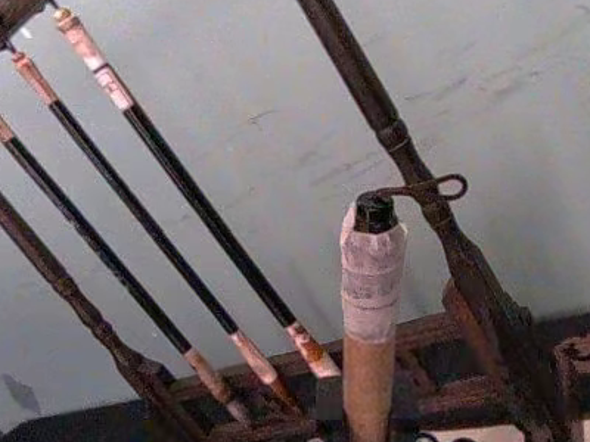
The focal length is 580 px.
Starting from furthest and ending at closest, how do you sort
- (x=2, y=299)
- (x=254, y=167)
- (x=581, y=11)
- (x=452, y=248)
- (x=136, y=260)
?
(x=2, y=299) → (x=136, y=260) → (x=254, y=167) → (x=581, y=11) → (x=452, y=248)

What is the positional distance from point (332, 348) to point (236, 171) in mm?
173

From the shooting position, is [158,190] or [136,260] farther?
[136,260]

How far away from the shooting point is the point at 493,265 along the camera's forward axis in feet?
1.292

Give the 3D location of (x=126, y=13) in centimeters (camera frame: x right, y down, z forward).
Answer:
(-11.4, -14.1, 39.8)

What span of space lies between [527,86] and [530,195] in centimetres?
7.3

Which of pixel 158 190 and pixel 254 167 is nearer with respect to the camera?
pixel 254 167

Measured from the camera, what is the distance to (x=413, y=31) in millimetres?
325

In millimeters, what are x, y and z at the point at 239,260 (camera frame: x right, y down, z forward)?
(-27, 19, 295)

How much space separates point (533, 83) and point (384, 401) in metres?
0.237

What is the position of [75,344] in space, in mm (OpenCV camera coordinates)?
(-250, 141, 687)

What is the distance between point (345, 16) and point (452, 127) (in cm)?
9.2

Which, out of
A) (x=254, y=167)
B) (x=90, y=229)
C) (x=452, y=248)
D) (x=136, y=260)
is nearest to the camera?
(x=452, y=248)

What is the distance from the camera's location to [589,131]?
0.316m

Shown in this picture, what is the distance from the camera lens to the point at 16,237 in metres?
0.367

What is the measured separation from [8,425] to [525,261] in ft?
2.752

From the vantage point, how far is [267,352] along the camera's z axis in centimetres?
54.5

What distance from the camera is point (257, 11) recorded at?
1.172 ft

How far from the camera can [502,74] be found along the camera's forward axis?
1.044 feet

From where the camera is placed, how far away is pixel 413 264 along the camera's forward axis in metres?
0.422

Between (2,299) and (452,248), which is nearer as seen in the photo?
(452,248)

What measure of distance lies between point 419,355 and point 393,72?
0.165 metres

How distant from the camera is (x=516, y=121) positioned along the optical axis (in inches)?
13.00
